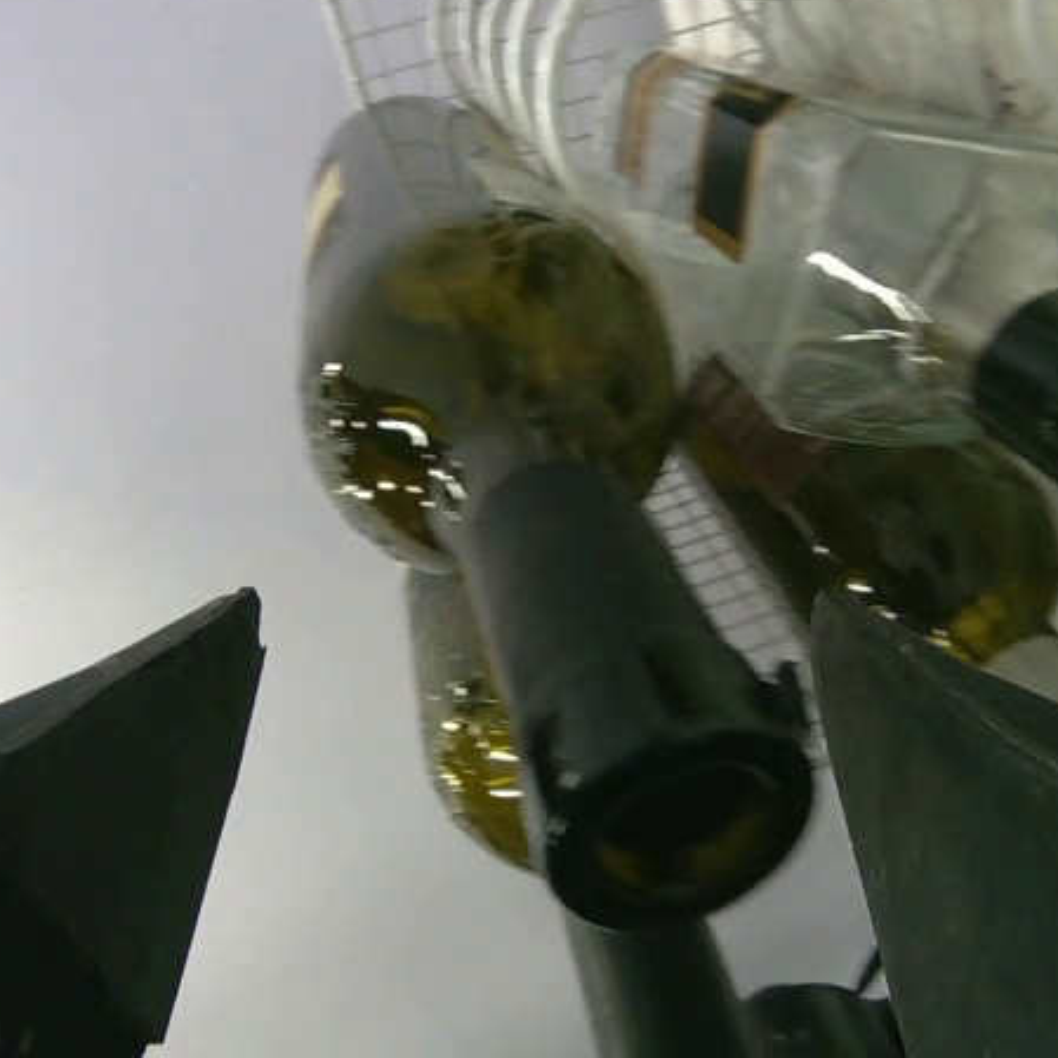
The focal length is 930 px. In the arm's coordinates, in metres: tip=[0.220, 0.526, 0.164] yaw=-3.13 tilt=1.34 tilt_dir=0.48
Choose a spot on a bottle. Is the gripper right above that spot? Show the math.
Bottle: pixel (488, 373)
Where the gripper would land: (1035, 480)
Error right in the image ≈ -0.041 m
Error up in the image ≈ 0.005 m
Image right, in the arm's axes = (cos(yaw), sin(yaw)) = (cos(-3.13), sin(-3.13)) = (-1.000, -0.012)
Image up, in the arm's axes = (-sin(yaw), cos(yaw)) = (0.012, -1.000)
Move = error right × image right + error up × image up = -0.041 × (-1.000, -0.012) + 0.005 × (0.012, -1.000) = (0.041, -0.005) m
New position = tip + move = (0.220, 0.526) + (0.041, -0.005) = (0.261, 0.521) m
Distance to move = √(0.041² + (-0.005)²) = 0.041 m
Lined up (within 0.02 m)? 0.041 ≥ 0.02, so no
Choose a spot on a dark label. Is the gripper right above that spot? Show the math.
Dark label: pixel (745, 104)
Where the gripper would land: (1035, 480)
Error right in the image ≈ -0.107 m
Error up in the image ≈ -0.038 m (measured parallel to the ground, though from here the point appears above the landing spot)
Image right, in the arm's axes = (cos(yaw), sin(yaw)) = (cos(-3.13), sin(-3.13)) = (-1.000, -0.012)
Image up, in the arm's axes = (-sin(yaw), cos(yaw)) = (0.012, -1.000)
Move = error right × image right + error up × image up = -0.107 × (-1.000, -0.012) + (-0.038) × (0.012, -1.000) = (0.107, 0.039) m
New position = tip + move = (0.220, 0.526) + (0.107, 0.039) = (0.327, 0.565) m
Distance to move = √(0.107² + 0.039²) = 0.114 m
Lined up (within 0.02 m)? 0.114 ≥ 0.02, so no
